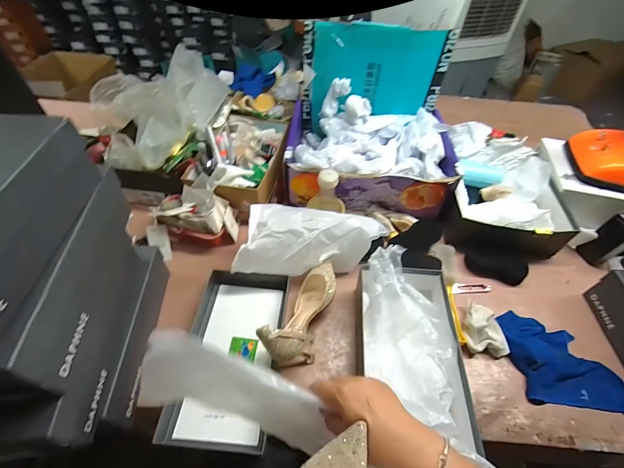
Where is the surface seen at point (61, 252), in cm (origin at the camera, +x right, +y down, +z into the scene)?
(-29.1, 2.1, 35.8)

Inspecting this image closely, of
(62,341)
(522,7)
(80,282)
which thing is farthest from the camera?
(522,7)

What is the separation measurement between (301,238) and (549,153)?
2.326 feet

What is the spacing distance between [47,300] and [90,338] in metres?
0.092

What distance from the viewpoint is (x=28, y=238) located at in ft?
1.046

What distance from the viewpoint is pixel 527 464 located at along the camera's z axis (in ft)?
1.921

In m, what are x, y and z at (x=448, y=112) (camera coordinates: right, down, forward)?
(0.557, -0.497, 1.261)

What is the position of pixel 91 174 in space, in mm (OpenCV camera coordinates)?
(-293, -79, 409)

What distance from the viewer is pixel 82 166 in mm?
394

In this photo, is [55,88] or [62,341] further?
[55,88]

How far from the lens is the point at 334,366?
1.812 ft

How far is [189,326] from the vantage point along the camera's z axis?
0.594 m

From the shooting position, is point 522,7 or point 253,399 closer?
point 253,399

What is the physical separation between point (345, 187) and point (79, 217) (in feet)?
1.638

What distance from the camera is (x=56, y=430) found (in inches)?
13.15

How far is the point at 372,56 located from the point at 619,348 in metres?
0.797

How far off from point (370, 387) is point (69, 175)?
1.402 ft

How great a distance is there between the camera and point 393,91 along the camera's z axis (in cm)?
80.7

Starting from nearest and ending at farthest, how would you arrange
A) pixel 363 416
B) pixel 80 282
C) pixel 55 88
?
pixel 363 416 → pixel 80 282 → pixel 55 88

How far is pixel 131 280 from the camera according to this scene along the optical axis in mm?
521

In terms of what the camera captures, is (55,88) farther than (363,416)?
Yes

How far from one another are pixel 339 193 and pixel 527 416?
1.763ft

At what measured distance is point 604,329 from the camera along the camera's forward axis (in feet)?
1.997
